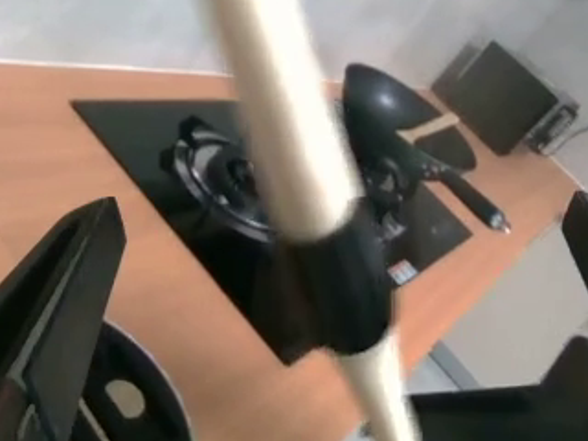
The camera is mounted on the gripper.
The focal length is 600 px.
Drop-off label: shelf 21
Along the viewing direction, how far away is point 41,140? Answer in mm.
602

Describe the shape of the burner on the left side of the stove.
The burner is round, with a ring-shaped support around it.

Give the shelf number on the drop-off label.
Shelf 21

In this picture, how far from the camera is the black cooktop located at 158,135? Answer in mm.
725

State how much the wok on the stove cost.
Can't tell from the photo

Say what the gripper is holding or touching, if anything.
Nothing that can be seen

